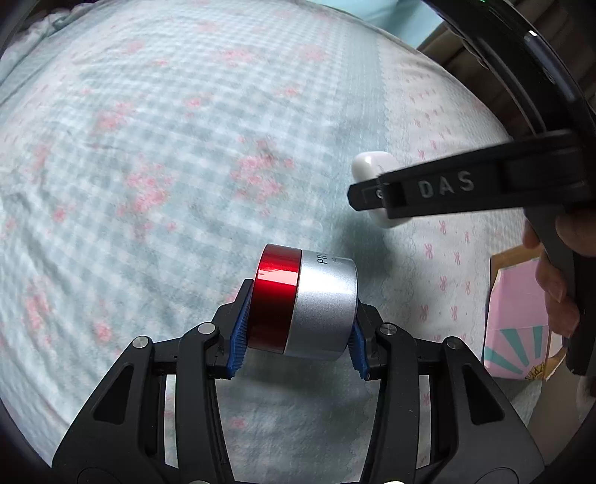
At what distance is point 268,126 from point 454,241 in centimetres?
23.0

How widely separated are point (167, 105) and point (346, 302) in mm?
219

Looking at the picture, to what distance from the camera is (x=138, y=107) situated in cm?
15.8

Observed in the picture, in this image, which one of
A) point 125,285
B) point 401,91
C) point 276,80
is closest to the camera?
point 125,285

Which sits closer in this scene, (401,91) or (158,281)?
(158,281)

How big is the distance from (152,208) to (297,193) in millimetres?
110

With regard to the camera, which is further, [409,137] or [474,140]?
[474,140]

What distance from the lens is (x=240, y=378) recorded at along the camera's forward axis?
0.404 ft

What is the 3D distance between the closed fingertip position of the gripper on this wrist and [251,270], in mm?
37

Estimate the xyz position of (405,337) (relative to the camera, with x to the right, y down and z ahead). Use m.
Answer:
(0.038, 0.038, 0.068)

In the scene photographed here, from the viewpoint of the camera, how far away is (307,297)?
0.085 metres

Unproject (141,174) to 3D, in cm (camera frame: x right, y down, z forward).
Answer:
(-12.1, -4.1, 14.4)

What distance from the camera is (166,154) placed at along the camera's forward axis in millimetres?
155

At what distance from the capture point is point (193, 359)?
0.057 metres

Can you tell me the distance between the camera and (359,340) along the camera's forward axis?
2.84 inches

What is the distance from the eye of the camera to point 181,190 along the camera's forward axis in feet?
0.493

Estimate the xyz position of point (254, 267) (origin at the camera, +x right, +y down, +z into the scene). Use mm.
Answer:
(-29, 26, 150)

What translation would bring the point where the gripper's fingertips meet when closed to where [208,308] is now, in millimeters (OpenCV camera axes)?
(-57, 17, 3)

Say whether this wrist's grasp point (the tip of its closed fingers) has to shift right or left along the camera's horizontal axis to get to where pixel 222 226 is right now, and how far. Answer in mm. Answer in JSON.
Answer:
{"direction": "left", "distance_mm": 52}

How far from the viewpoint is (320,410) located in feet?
0.416

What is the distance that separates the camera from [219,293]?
138mm

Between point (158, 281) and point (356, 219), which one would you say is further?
point (356, 219)

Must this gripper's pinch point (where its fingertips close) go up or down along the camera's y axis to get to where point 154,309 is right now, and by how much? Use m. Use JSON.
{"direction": "down", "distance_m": 0.018}

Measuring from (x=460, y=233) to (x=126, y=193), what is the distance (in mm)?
333

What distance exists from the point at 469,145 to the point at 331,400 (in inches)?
16.59

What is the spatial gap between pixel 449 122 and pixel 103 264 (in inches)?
19.07

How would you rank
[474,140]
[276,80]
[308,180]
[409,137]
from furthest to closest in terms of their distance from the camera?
[474,140] > [409,137] > [276,80] > [308,180]
